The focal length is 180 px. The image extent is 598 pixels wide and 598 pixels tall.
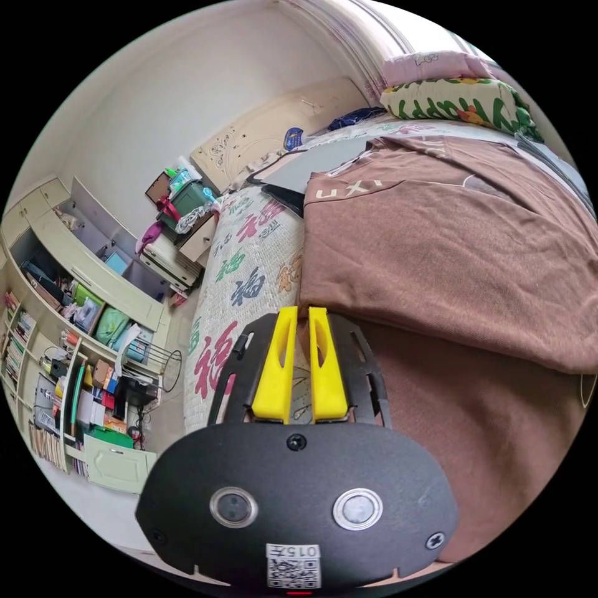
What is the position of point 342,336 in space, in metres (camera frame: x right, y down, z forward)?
(0.022, 0.017, 0.094)

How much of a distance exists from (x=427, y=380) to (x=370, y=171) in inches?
13.92

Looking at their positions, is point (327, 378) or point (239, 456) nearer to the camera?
point (239, 456)

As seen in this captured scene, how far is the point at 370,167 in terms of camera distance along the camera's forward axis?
27.0 centimetres

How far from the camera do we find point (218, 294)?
0.34 metres

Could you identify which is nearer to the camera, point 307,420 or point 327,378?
point 327,378

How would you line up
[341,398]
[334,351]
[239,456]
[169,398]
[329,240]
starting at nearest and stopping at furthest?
[239,456]
[341,398]
[334,351]
[329,240]
[169,398]

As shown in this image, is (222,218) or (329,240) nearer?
(329,240)

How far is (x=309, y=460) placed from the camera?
4.0 cm

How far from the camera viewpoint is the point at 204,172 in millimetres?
1261

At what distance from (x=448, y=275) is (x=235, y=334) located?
25.9 cm

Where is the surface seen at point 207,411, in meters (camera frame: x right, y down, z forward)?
(-0.123, 0.138, 0.184)

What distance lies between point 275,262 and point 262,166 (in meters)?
1.41

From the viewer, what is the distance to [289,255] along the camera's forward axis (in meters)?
0.27

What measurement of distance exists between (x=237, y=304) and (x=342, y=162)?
0.47 meters

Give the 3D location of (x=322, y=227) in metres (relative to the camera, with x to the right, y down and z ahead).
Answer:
(0.028, -0.103, 0.218)

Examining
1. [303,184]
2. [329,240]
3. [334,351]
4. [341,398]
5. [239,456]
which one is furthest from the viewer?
[303,184]

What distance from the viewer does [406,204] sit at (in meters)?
0.17

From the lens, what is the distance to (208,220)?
1.19 m

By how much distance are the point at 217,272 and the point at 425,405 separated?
479mm

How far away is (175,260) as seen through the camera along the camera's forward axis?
148.5cm

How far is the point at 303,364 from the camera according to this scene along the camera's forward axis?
0.16 meters

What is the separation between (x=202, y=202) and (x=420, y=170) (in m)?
1.61
